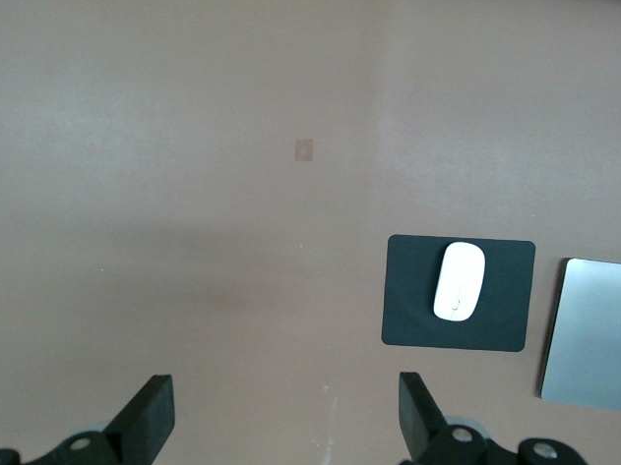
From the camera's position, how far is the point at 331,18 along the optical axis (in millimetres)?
513

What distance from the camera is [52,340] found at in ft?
1.90

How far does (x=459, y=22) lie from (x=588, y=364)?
20.14 inches

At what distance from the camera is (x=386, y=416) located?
0.57 metres

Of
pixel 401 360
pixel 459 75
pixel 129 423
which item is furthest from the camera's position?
pixel 401 360

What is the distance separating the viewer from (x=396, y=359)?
0.56 m

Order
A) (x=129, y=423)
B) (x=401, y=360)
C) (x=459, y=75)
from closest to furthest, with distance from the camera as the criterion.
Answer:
(x=129, y=423), (x=459, y=75), (x=401, y=360)

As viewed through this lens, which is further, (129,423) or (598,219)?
(598,219)

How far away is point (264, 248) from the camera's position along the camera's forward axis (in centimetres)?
54.9

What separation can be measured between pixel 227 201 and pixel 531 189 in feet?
1.39

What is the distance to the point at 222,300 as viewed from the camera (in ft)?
1.84

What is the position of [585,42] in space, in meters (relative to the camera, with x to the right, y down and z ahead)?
(0.362, -0.251, 0.501)

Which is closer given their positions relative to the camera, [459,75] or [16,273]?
[459,75]

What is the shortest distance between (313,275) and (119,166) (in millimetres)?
320

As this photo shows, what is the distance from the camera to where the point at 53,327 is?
57.7cm

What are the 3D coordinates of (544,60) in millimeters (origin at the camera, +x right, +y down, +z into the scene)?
(313, -230, 505)

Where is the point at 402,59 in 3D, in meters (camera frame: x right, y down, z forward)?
(0.124, -0.234, 0.514)

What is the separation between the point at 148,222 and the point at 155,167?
80 mm

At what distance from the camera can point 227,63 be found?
1.723ft

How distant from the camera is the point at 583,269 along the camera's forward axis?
524 mm

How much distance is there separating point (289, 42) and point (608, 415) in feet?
2.30

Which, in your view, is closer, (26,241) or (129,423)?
(129,423)

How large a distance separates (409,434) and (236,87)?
19.65 inches
